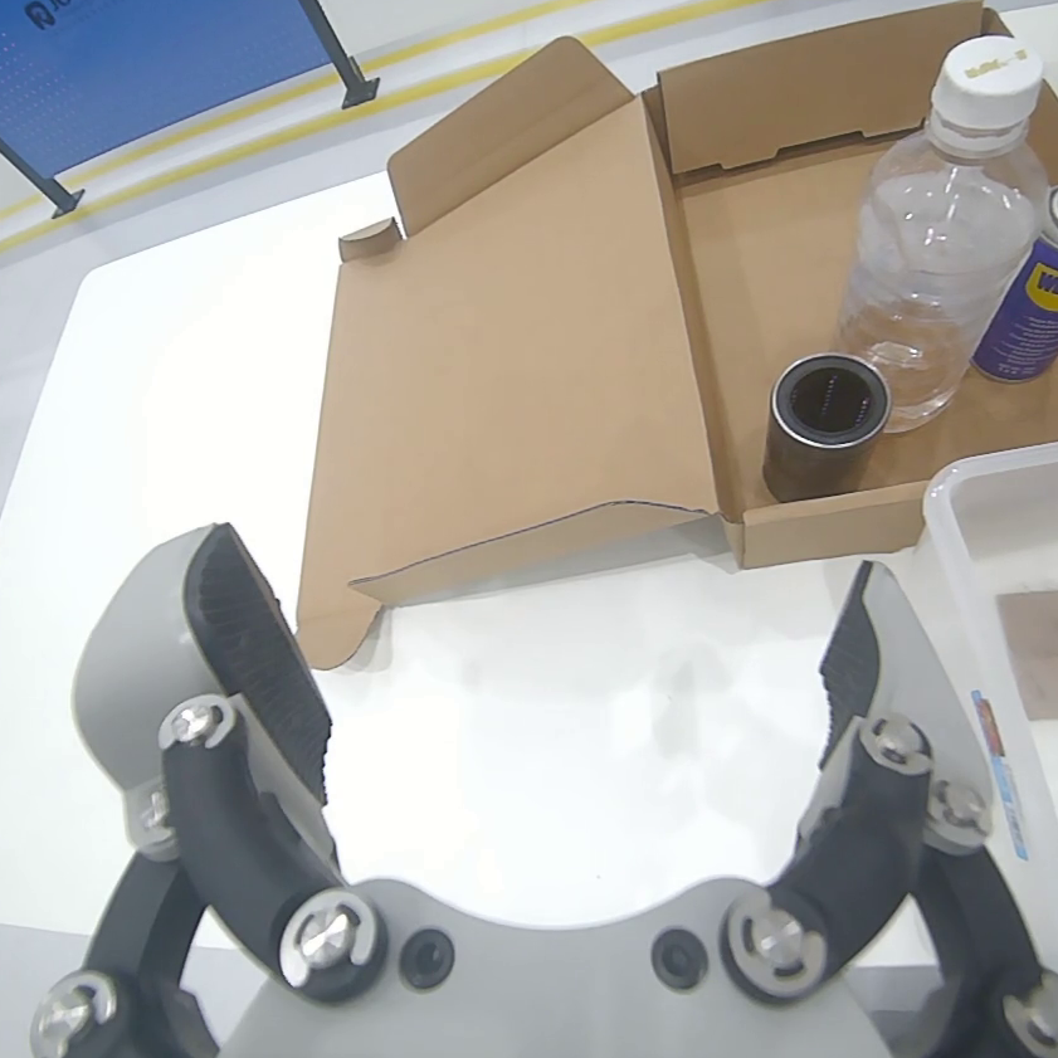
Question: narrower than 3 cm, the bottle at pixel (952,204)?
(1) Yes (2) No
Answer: 2

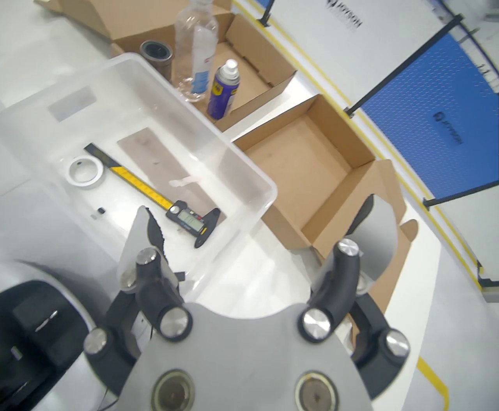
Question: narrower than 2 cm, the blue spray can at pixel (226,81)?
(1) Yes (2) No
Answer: 2

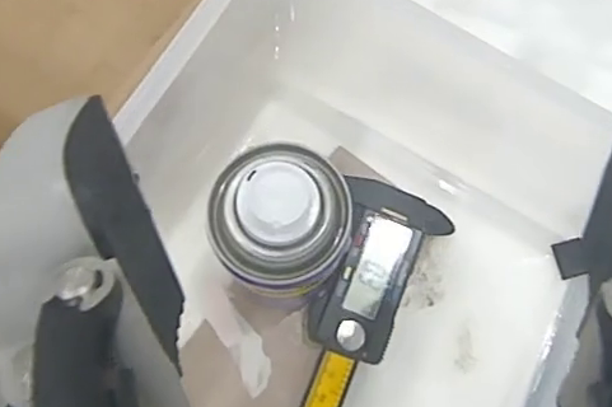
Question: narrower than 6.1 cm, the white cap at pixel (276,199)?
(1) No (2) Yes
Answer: 2

